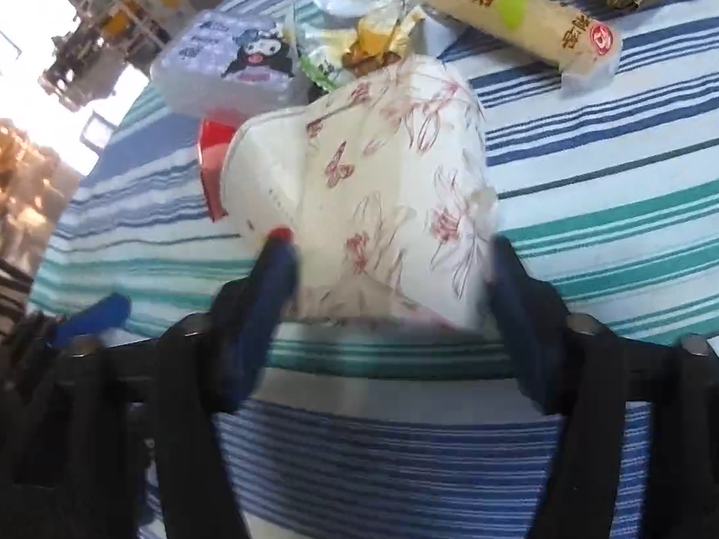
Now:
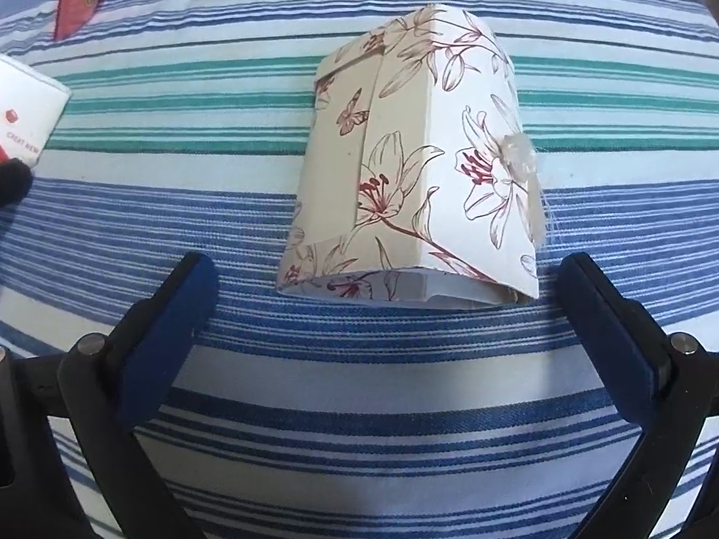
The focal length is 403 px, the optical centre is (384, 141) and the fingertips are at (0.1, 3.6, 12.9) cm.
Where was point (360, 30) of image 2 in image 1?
[593, 169]
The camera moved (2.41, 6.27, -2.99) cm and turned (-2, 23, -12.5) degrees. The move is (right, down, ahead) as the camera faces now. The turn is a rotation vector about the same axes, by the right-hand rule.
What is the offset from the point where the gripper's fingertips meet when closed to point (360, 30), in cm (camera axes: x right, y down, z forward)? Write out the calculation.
In image 1: (593, 169)
Lens distortion: large, but it has little effect on this depth
Without the rotation = (593, 169) rotated by (2, -23, 12.5) degrees = (408, 176)
Parallax in y = 176 − 30 = 146 px
Pixels from centre = 176 − 141 = 35 px
Depth = (focal length × move down − pixels from centre × move ahead) / parallax = (403 × 6.27 − 35 × (-2.99)) / 146 = (2526.81 − (-104.65)) / 146 = 2631.46 / 146 = 18.0 cm
Right of the camera = (x − centre x) × depth / focal length = (360 − 384) × 18.0 / 403 = -1.1 cm
Down from the camera = (y − centre y) × depth / focal length = (30 − 141) × 18.0 / 403 = -5.0 cm
Offset = (right, down, depth) − fingertips = (-1.1, -5.0, 18.0) − (0.1, 3.6, 12.9) = (-1.2, -8.6, 5.1) cm
If I closed now, would that point be between the fingertips? no
